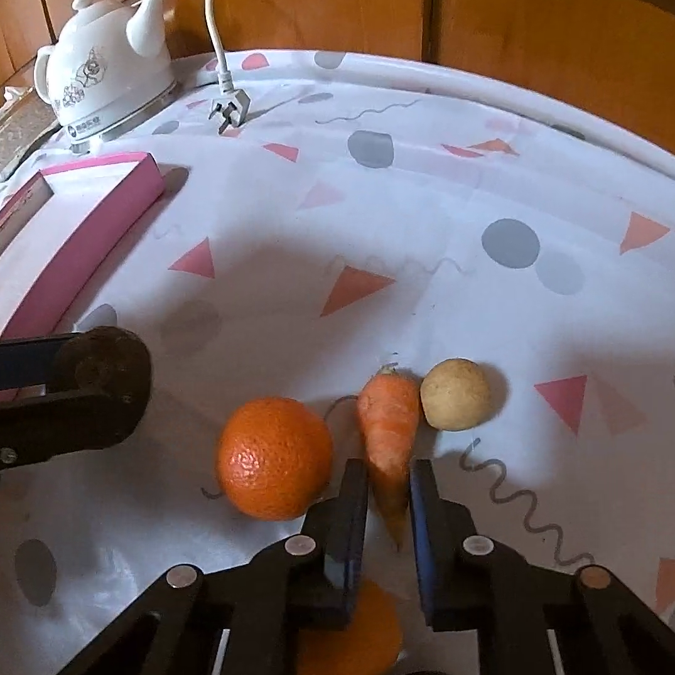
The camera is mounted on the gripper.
**To bring the orange at (x=274, y=458) into the middle of the view after focusing on the carrot, should I tell the operator to pan right or left?
Options: left | right**
left

**In image pixels, stepping by dx = x of the orange at (x=274, y=458) minus x of the carrot moves you which way, left or right?
Options: right | left**
left

